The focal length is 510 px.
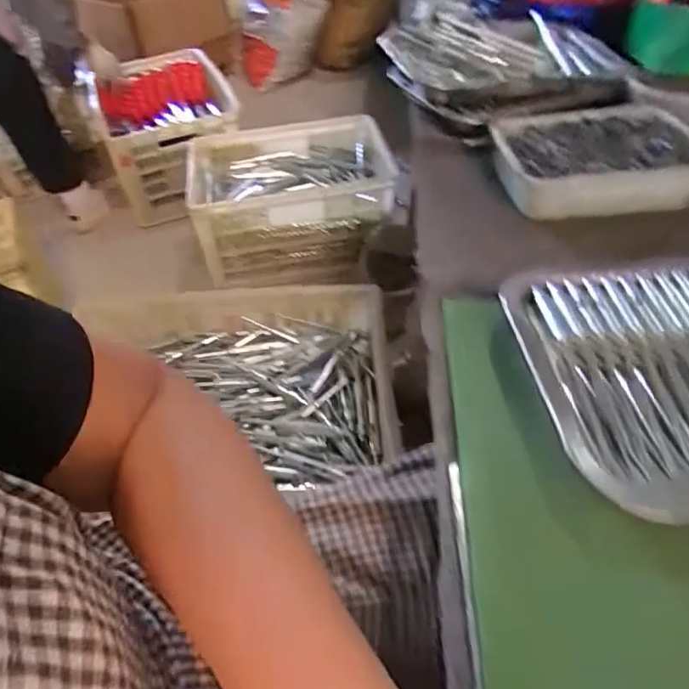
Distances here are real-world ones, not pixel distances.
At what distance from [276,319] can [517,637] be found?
614 mm

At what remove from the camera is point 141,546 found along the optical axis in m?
0.232

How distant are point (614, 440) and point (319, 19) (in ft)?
6.008

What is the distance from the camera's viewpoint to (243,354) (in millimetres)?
829

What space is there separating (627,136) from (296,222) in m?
0.740

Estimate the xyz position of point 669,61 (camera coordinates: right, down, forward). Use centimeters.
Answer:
(36.0, -31.9, 59.7)

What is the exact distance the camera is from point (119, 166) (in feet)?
4.078

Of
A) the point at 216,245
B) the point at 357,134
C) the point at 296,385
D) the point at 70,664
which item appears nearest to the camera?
the point at 70,664

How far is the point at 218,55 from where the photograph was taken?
201.0cm

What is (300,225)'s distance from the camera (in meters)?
1.150

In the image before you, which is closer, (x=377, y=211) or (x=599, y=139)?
(x=599, y=139)

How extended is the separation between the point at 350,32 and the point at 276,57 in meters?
0.323

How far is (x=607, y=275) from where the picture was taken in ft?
1.266

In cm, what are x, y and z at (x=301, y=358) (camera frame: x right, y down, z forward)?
(-7.4, 2.0, 81.8)

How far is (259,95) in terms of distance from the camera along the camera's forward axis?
2.034 metres

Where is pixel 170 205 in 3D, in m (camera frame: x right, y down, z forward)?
(-0.505, -0.403, 1.401)

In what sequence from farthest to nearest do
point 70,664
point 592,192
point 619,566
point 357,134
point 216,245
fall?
point 357,134, point 216,245, point 592,192, point 619,566, point 70,664

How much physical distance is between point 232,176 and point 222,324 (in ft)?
1.818

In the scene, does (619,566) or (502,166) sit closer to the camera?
(619,566)

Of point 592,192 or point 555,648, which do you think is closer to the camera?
point 555,648

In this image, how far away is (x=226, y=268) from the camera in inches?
47.12

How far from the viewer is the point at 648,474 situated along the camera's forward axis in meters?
0.317

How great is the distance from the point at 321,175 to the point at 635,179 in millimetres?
902
